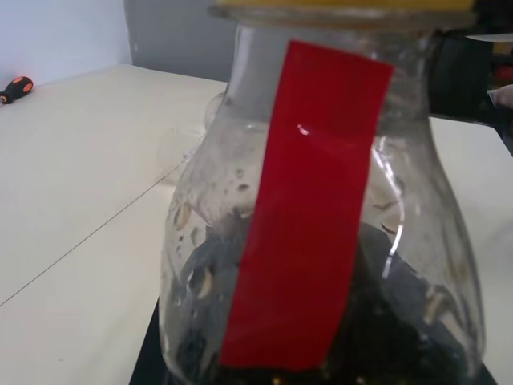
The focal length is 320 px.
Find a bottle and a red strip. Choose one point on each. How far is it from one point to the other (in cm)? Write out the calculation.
Bottle: at (317, 258), depth: about 6.7 cm
Red strip: at (298, 258), depth: about 6.7 cm
Difference across the image: about 0.4 cm
Depth difference = 6.7 - 6.7 = 0.0 cm
Distance = sqrt(difference across the image^2 + depth difference^2) = sqrt(0.4^2 + 0.0^2) = 0.4 cm
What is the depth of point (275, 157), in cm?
7.2
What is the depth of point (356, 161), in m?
0.07
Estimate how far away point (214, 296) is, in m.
0.07
